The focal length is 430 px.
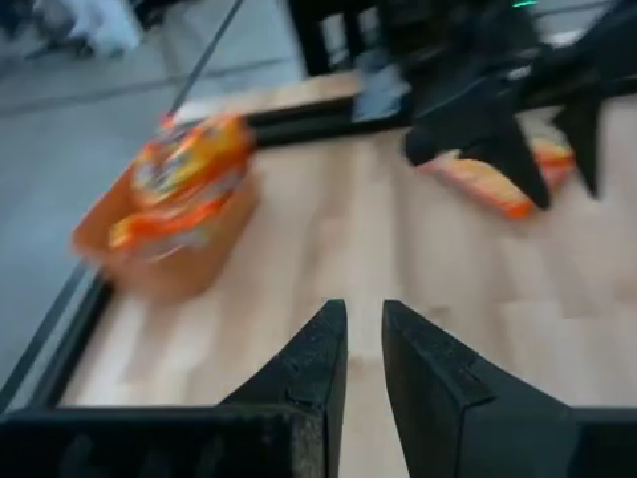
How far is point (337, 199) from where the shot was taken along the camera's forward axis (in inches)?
19.59

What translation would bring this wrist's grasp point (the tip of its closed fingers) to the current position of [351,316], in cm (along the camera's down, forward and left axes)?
(5.0, 28.0, -1.8)

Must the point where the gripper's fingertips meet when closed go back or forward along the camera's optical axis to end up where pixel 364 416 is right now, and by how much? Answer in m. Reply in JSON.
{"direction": "forward", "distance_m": 0.217}

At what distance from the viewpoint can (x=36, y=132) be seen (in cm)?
305.0

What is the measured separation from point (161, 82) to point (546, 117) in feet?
10.285

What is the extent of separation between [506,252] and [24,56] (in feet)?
17.441

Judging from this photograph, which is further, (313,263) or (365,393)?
(313,263)

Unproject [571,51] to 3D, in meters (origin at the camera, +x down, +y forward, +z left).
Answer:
(-0.111, 0.250, -0.149)

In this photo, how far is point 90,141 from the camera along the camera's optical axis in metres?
2.761

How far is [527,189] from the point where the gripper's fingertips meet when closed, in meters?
0.261

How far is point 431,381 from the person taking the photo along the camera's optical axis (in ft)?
0.226

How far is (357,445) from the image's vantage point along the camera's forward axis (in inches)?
12.31

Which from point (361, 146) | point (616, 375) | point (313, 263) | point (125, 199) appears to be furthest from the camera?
point (361, 146)

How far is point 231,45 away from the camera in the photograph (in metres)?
3.224

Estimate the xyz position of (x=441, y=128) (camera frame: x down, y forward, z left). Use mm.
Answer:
(-67, 260, -74)

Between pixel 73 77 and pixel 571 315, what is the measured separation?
13.900 feet

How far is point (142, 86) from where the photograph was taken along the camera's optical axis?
314.7 cm

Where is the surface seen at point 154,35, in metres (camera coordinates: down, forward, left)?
(-1.825, 3.863, 1.468)

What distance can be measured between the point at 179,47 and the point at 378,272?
365.8 cm

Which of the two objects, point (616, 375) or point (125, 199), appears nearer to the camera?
point (616, 375)

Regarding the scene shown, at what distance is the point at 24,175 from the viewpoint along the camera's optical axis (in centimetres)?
263.8

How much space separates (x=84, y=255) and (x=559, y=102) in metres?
0.427

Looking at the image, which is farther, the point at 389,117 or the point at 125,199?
the point at 389,117

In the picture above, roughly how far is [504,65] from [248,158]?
0.317m

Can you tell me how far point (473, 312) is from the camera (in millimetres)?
362

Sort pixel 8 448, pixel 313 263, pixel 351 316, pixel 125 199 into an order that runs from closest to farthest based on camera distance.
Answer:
pixel 8 448 → pixel 351 316 → pixel 313 263 → pixel 125 199

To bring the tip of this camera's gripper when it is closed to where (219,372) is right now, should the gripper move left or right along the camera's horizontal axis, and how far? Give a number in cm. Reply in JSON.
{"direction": "left", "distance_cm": 10.0}
